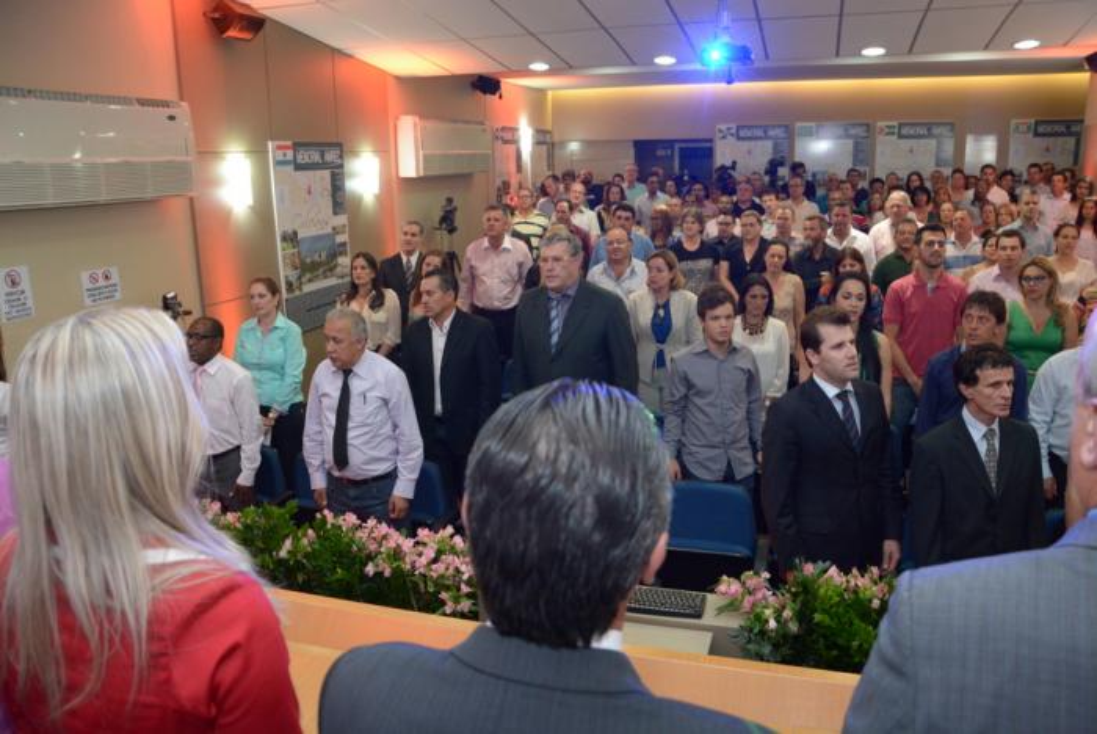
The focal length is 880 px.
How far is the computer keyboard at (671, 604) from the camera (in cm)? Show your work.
Edges: (630, 598), (706, 606)
Physical size ≈ 21.9 cm
Apparent size = sqrt((706 - 630)^2 + (606 - 598)^2) = 76 px
Distance from the camera = focal length * physical size / apparent size = 880 * 21.9 / 76 = 253.6 cm
